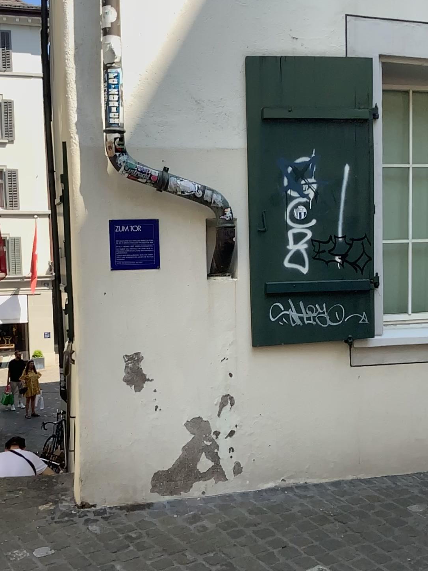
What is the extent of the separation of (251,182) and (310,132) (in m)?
0.46

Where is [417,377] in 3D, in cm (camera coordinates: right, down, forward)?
(130, 59, 409)

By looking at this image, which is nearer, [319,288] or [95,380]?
[95,380]

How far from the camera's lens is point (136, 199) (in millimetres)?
3486

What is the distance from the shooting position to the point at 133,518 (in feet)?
11.0

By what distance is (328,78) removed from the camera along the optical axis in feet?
12.2

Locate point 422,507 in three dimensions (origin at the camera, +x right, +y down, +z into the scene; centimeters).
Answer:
(117, 124, 357)

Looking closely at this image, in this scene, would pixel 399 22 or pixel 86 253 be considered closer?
pixel 86 253

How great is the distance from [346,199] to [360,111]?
526 mm

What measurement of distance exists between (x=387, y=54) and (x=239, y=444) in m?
2.51

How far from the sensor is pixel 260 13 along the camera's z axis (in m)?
3.63

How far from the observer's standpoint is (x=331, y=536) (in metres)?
3.18

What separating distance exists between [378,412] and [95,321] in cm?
188

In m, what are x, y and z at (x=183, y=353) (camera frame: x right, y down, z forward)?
(-0.17, 0.39, 3.60)

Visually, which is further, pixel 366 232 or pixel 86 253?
pixel 366 232

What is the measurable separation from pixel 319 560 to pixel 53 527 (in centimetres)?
136

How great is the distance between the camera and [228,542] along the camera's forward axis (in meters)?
3.13

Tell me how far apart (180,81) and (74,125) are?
647 millimetres

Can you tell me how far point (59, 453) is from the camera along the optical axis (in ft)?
15.1

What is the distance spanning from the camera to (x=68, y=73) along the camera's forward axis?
3.39 meters

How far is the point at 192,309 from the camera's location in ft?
11.8
